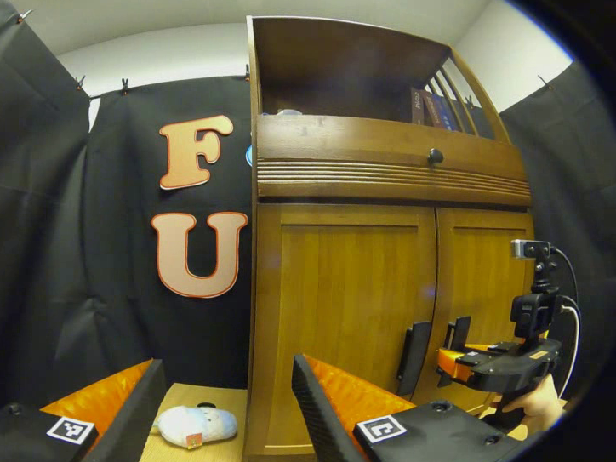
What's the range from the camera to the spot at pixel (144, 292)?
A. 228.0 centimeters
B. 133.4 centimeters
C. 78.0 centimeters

C

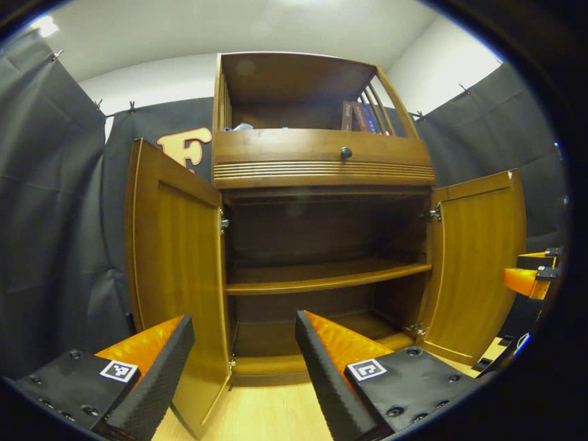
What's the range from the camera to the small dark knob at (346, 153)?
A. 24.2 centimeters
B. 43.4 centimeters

B

